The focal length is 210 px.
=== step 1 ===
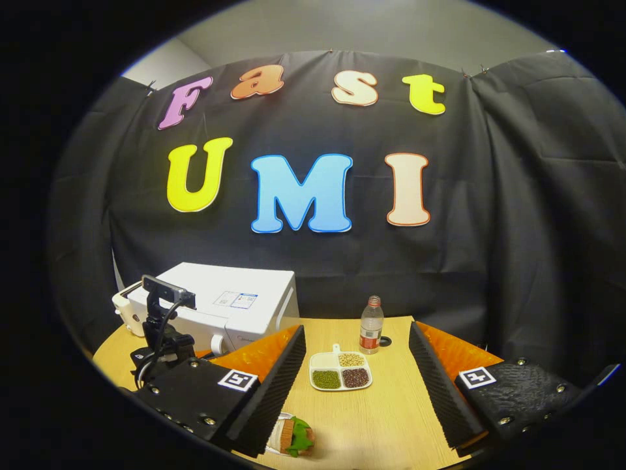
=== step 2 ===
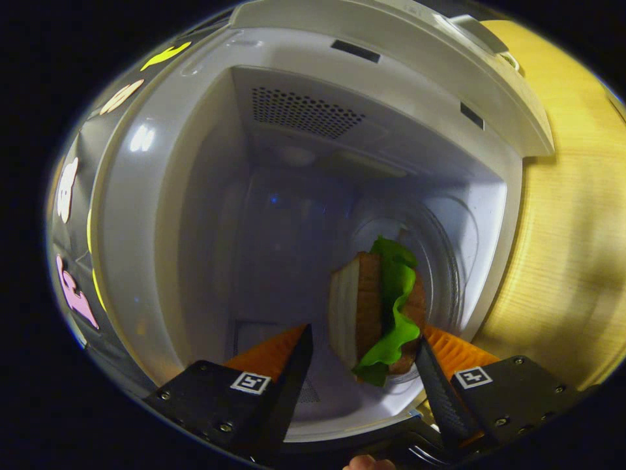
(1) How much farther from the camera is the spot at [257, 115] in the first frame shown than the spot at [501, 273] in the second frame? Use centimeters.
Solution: 54.8
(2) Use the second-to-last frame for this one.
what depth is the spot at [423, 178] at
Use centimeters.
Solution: 66.6
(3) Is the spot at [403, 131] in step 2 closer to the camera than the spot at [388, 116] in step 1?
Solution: yes
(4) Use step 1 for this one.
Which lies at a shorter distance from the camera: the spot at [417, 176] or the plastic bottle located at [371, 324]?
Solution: plastic bottle located at [371, 324]
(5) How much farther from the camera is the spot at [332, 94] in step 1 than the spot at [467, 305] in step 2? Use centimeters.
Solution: 52.4
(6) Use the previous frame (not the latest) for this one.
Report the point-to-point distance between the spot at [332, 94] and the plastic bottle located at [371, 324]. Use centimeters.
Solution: 89.7
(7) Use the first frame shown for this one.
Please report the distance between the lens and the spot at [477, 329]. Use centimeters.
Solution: 60.2
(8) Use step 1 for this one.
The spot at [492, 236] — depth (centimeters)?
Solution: 60.0
